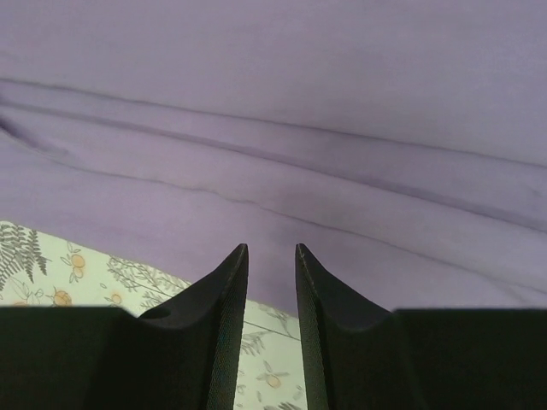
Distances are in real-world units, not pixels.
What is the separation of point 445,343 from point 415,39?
0.162m

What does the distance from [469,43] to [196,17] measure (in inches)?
5.55

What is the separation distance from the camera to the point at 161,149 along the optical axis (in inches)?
8.36

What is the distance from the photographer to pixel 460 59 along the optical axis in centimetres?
15.2

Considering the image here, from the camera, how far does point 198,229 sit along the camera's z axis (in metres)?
0.218

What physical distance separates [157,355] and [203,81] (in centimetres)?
17.5

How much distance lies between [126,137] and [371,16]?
0.162 m

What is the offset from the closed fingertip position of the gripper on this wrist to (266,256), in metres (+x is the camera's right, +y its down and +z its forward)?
(-0.003, 0.010, 0.058)

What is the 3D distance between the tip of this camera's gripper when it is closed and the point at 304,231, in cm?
5.1

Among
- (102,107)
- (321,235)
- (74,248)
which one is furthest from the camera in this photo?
(74,248)

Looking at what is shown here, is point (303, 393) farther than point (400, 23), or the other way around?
point (303, 393)

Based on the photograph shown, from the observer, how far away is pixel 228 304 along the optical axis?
88mm

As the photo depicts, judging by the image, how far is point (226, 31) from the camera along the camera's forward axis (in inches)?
7.22

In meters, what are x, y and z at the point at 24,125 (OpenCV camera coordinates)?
(-0.185, -0.062, 0.246)

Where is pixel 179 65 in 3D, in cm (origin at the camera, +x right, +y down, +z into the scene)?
(-5.5, -8.3, 19.4)

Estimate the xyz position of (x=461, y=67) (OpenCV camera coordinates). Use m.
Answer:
(0.086, -0.065, 0.152)

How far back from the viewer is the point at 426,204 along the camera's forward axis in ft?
0.558

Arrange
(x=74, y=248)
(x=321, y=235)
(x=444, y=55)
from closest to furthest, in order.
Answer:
(x=444, y=55) < (x=321, y=235) < (x=74, y=248)

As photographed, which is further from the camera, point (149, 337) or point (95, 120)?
point (95, 120)

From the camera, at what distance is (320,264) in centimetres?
11.7

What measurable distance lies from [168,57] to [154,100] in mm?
26

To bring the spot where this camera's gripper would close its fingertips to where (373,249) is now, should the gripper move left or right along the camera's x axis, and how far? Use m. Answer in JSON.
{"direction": "right", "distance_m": 0.056}

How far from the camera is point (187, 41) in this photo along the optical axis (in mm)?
190

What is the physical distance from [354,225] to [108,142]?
169mm

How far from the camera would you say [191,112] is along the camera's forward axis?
0.198m

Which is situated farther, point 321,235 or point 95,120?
point 95,120

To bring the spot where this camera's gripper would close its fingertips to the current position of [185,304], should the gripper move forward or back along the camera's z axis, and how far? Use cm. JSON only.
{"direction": "back", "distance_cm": 6.8}
